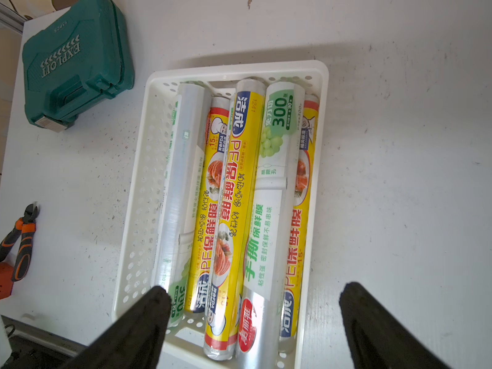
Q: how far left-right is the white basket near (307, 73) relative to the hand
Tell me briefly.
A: For the white basket: 65 millimetres to the right.
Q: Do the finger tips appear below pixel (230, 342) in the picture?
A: No.
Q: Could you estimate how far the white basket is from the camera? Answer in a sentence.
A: The white basket sits about 239 millimetres away.
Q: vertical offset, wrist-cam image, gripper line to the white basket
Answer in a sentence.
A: It's 85 millimetres up.
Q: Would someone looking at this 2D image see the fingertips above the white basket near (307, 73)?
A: No.
